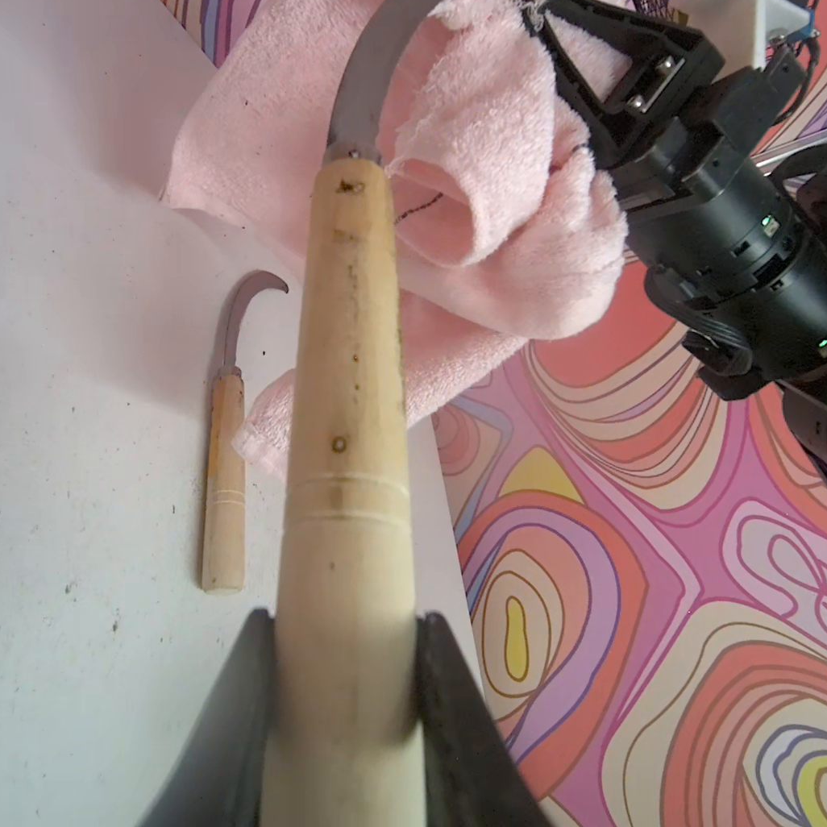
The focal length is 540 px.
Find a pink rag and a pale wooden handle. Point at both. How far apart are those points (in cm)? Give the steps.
Pink rag: pixel (511, 228), depth ≈ 21.2 cm
Pale wooden handle: pixel (226, 507), depth ≈ 32.2 cm
Difference across the image ≈ 18.9 cm
Depth difference = 32.2 - 21.2 = 11.0 cm
Distance = √(difference across the image² + depth difference²) = √(18.9² + 11.0²) = 21.9 cm
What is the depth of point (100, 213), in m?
0.326
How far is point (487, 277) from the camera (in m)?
0.230
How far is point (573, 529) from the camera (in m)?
0.749
